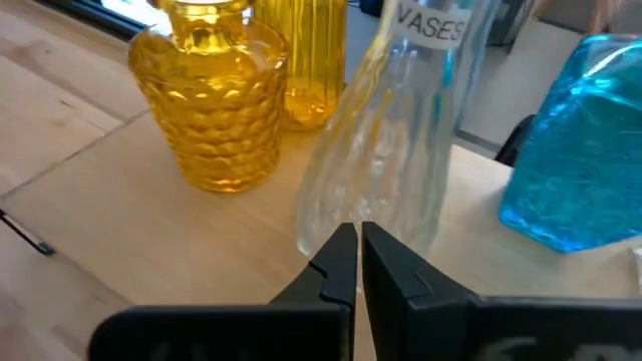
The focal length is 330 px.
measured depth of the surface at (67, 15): 0.406 m.
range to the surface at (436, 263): 0.174 m.
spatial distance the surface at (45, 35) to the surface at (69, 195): 0.314 m.
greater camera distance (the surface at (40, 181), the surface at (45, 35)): The surface at (45, 35).
